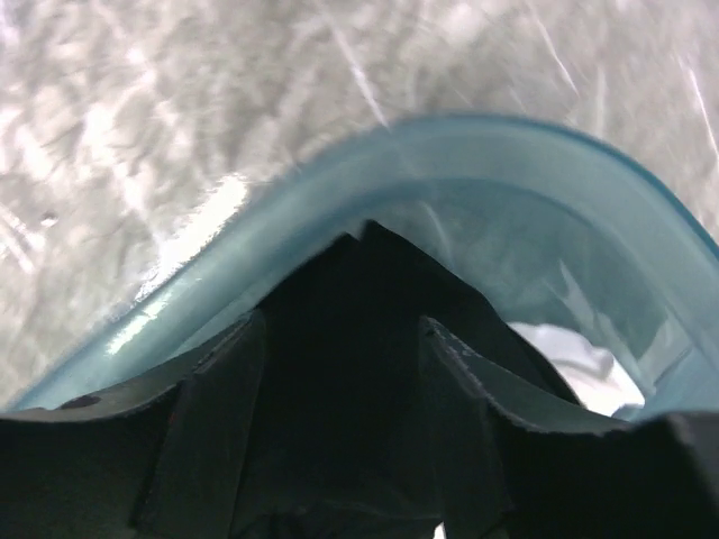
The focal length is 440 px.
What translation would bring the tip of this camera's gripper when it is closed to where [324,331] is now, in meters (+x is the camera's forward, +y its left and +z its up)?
(0.040, 0.009, -0.008)

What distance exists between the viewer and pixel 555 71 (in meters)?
0.183

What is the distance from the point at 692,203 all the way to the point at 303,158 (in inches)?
6.96

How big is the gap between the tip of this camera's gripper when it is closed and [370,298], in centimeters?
4.1

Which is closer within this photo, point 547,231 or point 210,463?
point 210,463

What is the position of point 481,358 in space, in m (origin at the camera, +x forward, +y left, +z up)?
(0.104, -0.029, -0.021)

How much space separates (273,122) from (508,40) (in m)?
0.102

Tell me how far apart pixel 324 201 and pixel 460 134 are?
0.064m

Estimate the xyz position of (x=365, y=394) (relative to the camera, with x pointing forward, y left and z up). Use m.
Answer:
(0.190, -0.003, -0.053)

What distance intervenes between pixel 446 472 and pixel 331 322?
0.318 feet

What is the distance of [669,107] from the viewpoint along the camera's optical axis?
189mm

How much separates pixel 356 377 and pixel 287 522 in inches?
2.87

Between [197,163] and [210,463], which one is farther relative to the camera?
[197,163]

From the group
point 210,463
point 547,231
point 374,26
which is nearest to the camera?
point 210,463

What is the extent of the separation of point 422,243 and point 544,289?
6.1 cm

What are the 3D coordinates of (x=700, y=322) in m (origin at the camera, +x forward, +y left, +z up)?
(0.119, -0.094, -0.014)

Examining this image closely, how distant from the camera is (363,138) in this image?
0.598 ft

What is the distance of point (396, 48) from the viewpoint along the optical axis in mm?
176

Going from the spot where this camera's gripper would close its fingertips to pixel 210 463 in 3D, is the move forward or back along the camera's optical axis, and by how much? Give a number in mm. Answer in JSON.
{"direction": "back", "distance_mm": 52}

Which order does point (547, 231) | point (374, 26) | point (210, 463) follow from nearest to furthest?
point (210, 463), point (374, 26), point (547, 231)

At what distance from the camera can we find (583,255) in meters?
0.199

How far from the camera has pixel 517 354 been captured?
0.187 meters

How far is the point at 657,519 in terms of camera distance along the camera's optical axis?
36 mm

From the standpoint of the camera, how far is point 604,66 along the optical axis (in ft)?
0.603

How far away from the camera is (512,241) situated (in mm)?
196

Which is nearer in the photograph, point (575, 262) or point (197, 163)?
point (197, 163)

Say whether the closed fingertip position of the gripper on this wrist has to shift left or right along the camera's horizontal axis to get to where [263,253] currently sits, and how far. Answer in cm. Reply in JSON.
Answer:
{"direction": "left", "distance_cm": 3.5}
